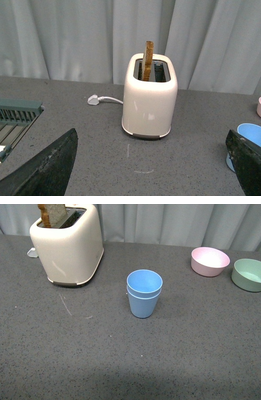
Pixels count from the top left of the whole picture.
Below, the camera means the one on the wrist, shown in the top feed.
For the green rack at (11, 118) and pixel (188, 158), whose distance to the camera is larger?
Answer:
green rack at (11, 118)
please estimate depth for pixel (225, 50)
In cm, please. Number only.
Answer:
62.2
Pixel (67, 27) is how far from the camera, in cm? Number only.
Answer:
63.2
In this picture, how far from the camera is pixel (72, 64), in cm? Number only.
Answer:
70.8
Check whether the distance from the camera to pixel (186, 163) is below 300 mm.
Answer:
no
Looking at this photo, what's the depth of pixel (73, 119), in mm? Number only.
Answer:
544
